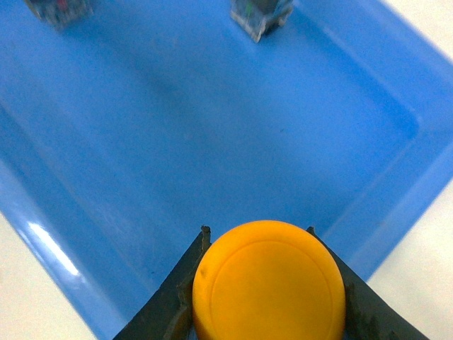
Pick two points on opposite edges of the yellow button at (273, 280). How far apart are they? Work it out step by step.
True span ~ 3.8 cm
Opposite edges: (194, 280), (342, 280)
Span in the image = 342 - 194 = 148 px
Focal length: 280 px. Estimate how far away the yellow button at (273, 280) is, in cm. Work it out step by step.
Depth = focal length * true span / span in the image = 280 * 3.8 / 148 = 7.2 cm
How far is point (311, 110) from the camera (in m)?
0.20
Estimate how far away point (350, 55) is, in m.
0.21
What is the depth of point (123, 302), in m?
0.13
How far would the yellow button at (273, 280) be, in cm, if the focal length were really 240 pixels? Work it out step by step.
Depth = focal length * true span / span in the image = 240 * 3.8 / 148 = 6.2 cm
